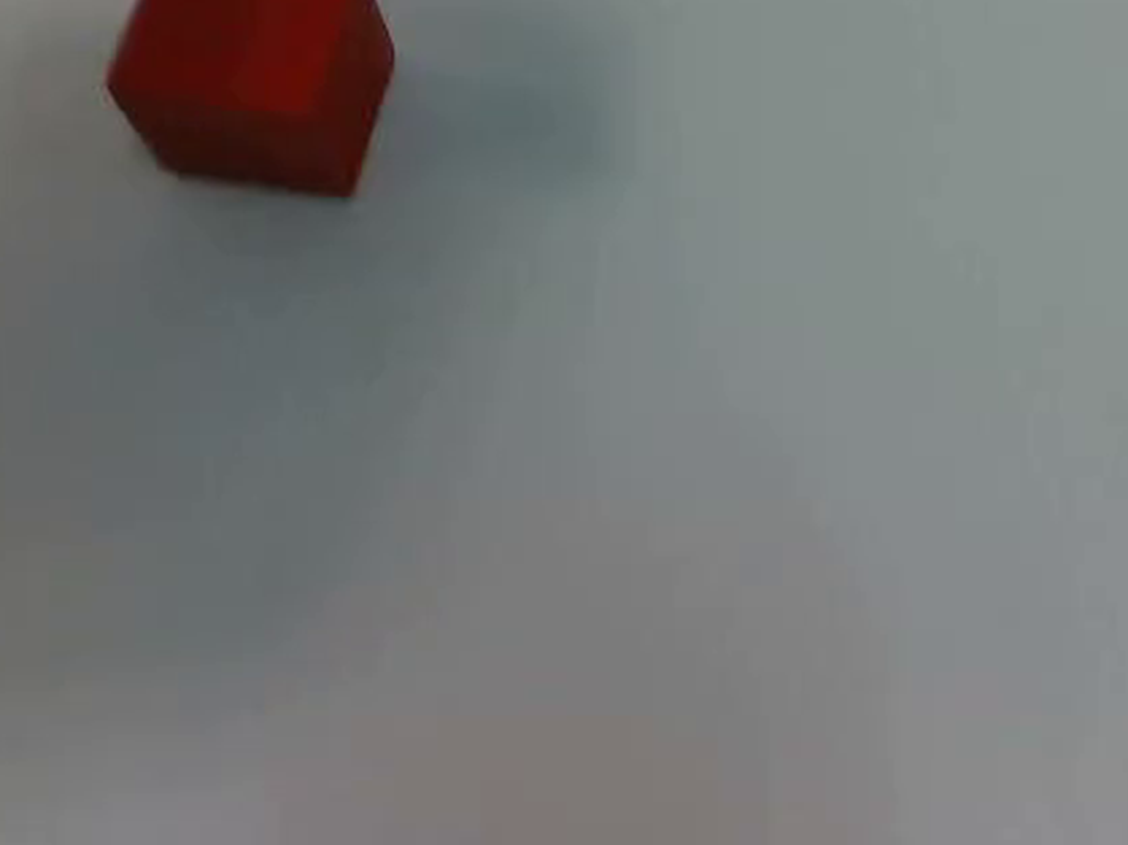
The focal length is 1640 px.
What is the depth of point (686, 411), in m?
0.404
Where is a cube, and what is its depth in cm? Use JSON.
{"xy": [252, 60], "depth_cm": 39.2}
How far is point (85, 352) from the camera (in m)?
0.412
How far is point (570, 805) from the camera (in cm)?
36.3
